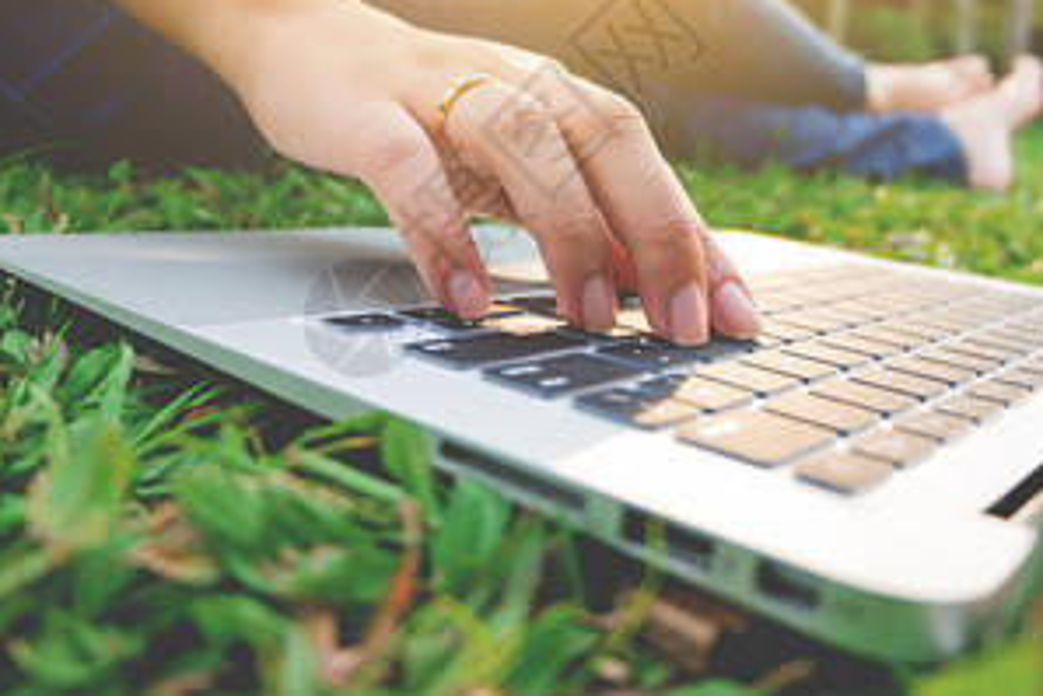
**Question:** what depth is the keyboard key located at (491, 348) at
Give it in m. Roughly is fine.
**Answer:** Depth: 0.28 meters.

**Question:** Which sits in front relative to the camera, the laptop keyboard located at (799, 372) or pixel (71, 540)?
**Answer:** Pixel (71, 540) is closest.

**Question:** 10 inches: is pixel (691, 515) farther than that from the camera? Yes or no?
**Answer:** No.

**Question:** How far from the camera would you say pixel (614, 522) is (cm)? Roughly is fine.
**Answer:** 22 centimeters, roughly.

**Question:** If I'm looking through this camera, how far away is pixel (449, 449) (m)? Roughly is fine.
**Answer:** I'd estimate 0.24 meters.

